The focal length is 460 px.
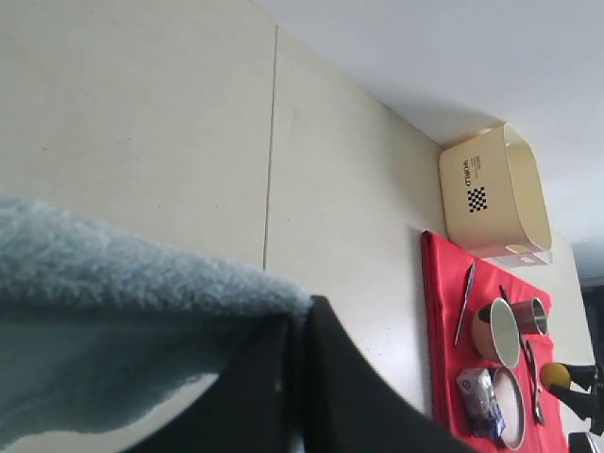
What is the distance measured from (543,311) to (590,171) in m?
0.371

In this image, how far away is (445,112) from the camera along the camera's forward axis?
91.0 cm

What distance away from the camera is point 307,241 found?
0.630 metres

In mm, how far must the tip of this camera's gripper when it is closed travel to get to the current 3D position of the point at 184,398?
365

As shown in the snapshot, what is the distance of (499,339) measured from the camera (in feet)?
3.076

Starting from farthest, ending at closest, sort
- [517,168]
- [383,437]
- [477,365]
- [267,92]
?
[517,168], [477,365], [267,92], [383,437]

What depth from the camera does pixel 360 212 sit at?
73.9 centimetres

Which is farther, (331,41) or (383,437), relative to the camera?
(331,41)

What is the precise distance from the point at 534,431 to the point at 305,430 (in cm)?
109.1

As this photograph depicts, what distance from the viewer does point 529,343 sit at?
1.084 m

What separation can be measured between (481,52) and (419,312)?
17.20 inches

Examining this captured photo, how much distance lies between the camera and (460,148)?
38.64 inches

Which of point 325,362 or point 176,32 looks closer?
point 325,362

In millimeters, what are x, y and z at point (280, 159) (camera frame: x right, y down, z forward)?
(-27, -63, 633)

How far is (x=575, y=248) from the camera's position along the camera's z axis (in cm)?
166.5

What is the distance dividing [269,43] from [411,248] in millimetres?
421

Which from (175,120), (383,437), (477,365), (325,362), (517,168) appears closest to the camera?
(383,437)

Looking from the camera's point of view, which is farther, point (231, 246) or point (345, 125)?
point (345, 125)

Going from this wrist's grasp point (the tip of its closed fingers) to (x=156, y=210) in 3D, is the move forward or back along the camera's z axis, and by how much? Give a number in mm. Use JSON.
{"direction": "forward", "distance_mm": 353}

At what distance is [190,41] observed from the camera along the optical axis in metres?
0.568

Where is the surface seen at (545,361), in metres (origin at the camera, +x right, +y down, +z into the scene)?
(0.586, 0.372, 1.123)

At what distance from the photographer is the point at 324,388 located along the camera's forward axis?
0.253ft

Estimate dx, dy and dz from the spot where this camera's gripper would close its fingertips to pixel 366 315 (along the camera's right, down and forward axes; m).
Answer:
(0.097, 0.128, 0.563)

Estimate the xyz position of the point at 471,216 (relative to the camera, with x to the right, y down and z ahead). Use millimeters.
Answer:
(333, 20, 910)

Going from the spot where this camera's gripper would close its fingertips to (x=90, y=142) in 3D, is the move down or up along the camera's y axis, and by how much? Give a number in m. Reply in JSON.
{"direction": "up", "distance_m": 0.093}

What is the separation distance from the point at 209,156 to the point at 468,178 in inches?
23.27

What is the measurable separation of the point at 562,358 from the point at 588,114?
667mm
